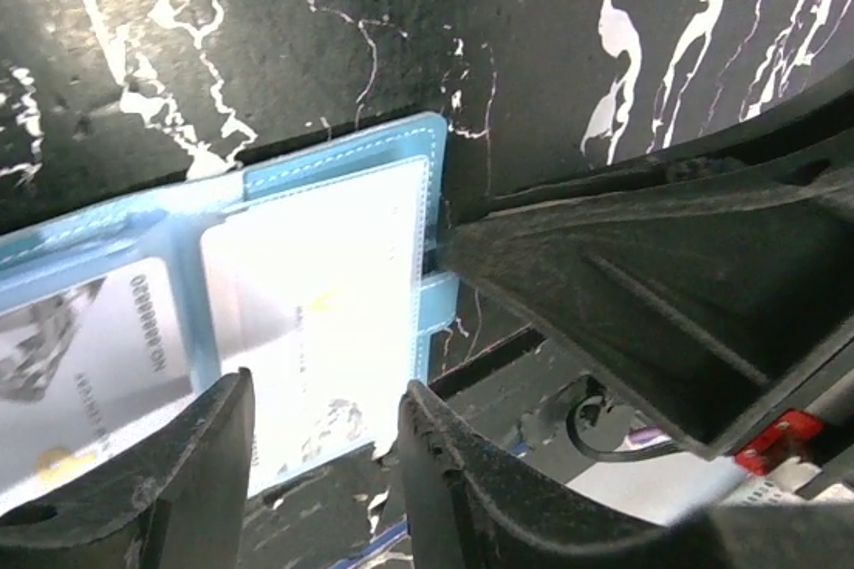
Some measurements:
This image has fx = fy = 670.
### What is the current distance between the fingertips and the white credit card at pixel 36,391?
About 0.059 m.

